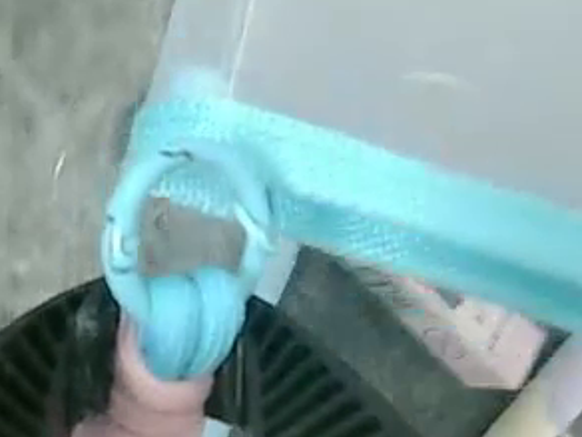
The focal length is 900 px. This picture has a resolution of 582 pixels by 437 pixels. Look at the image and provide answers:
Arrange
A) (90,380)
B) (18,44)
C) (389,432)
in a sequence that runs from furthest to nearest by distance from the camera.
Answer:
(18,44) > (90,380) > (389,432)

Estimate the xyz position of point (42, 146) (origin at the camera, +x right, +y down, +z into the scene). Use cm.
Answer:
(-5.3, -1.5, 18.8)

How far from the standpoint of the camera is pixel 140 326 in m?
0.13

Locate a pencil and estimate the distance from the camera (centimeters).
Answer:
(539, 420), 22.0 centimeters

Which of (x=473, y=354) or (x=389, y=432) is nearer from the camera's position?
(x=389, y=432)

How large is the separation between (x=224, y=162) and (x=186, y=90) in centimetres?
6.3

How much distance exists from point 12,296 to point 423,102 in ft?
0.33

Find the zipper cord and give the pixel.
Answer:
(164, 348)

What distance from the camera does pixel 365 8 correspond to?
0.20 m

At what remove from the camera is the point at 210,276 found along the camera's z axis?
0.13 metres

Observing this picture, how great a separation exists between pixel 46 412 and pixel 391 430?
40 mm

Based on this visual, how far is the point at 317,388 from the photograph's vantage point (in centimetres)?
11.2

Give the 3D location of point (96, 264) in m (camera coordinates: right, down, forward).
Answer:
(-0.042, 0.010, 0.193)

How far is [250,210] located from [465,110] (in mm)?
91

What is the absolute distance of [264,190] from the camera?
13.7cm

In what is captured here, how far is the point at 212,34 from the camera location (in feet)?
0.64

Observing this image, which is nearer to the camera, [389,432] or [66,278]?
[389,432]

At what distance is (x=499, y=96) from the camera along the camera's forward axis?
211 mm

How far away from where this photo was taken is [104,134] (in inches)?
7.53
